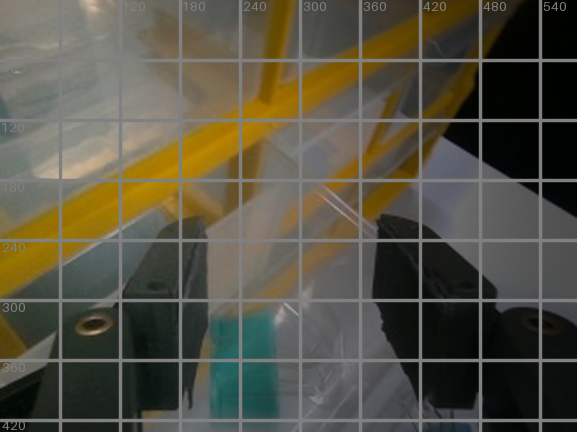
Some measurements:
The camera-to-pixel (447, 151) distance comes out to 50.9cm.
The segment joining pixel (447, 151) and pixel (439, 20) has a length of 30.3cm.
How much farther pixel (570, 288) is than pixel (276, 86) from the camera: 26.8cm.
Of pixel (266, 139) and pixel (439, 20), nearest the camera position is pixel (266, 139).
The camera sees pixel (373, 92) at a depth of 20.5cm.
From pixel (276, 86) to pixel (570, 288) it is 39.1cm.
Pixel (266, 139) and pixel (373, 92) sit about 7.1cm from each other.
